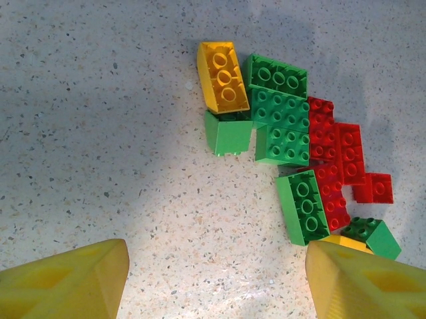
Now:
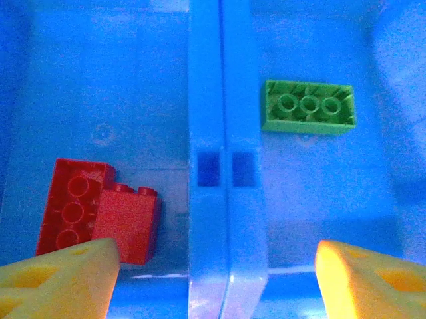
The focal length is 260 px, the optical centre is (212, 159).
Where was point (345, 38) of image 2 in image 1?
out of view
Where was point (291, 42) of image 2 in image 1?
out of view
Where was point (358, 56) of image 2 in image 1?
out of view
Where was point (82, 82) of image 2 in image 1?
out of view
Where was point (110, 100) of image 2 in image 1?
out of view
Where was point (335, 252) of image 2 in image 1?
on the gripper
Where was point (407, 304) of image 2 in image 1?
on the gripper
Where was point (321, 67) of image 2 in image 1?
out of view
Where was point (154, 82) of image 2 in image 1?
out of view
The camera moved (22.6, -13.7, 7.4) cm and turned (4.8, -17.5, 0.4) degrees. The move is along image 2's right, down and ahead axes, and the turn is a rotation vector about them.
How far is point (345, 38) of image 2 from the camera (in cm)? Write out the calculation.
Match in image 1: out of view, so can't triangulate
Depth: about 22.1 cm
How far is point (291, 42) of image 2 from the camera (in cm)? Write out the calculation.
Match in image 1: out of view, so can't triangulate
Depth: about 21.7 cm
